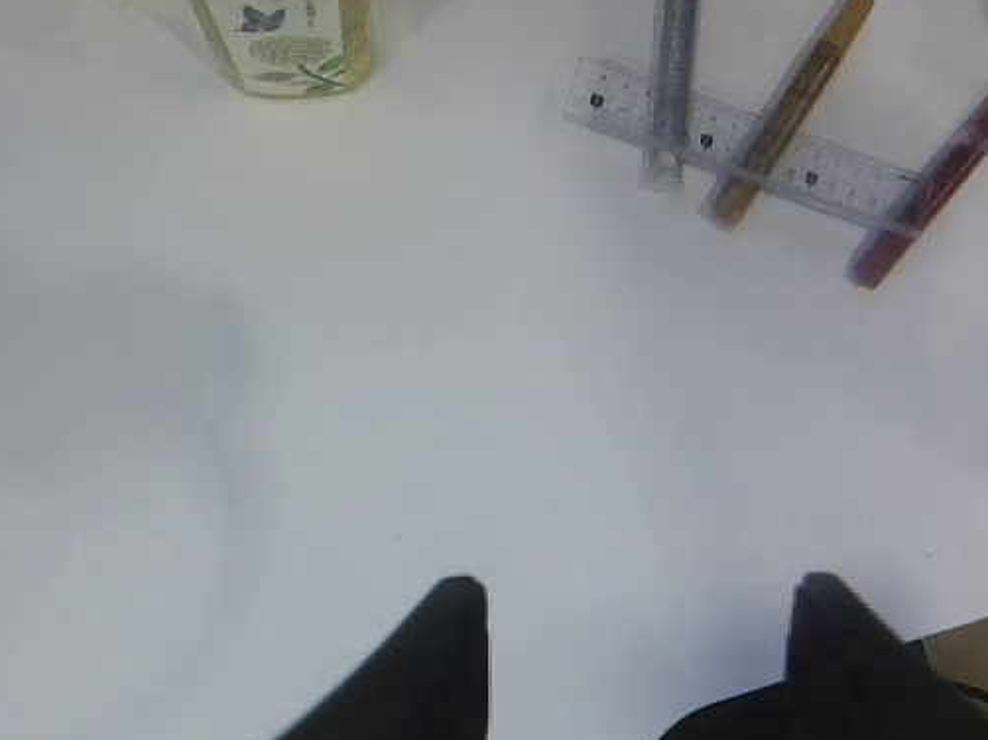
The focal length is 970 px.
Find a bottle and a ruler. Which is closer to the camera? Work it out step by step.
Bottle: pixel (282, 10), depth: about 32.0 cm
Ruler: pixel (821, 174), depth: about 43.3 cm
Comparison: 32.0 < 43.3
Closer: bottle
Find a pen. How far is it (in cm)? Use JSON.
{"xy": [973, 142], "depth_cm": 45.2}
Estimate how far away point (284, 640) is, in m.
0.374
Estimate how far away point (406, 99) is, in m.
0.404
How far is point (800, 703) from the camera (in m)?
0.111
